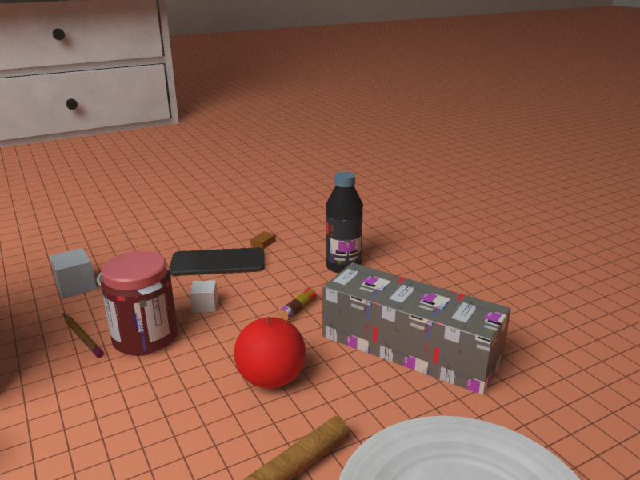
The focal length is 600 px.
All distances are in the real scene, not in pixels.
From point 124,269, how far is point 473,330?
400 millimetres

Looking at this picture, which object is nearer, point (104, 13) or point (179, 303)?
point (179, 303)

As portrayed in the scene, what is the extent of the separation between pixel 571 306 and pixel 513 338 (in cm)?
12.5

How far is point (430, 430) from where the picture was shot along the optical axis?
1.926 feet

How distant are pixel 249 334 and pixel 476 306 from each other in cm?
25.8

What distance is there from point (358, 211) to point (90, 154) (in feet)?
2.748

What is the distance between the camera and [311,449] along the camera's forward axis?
555 millimetres

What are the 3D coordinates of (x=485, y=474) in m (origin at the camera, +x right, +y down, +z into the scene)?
(0.153, 0.217, 0.551)

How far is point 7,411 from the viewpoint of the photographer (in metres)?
0.634

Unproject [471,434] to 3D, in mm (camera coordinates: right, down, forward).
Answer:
(148, 190, 583)

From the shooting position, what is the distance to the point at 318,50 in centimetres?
285.5

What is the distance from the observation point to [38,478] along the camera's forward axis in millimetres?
554

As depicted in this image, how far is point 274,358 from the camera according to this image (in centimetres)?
62.6

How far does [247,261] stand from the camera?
918 mm

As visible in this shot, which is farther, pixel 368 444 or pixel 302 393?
pixel 302 393

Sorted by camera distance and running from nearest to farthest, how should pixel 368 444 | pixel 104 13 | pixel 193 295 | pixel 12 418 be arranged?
pixel 368 444 → pixel 12 418 → pixel 193 295 → pixel 104 13

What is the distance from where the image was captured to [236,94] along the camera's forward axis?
6.540 ft

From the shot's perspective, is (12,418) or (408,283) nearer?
(12,418)

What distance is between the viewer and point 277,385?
643 mm

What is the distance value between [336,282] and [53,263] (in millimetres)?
407

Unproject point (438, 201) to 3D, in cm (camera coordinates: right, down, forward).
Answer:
(22.8, -7.5, 115.4)

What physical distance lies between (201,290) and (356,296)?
8.74 inches

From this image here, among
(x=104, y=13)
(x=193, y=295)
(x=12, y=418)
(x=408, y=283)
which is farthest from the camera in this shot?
(x=104, y=13)
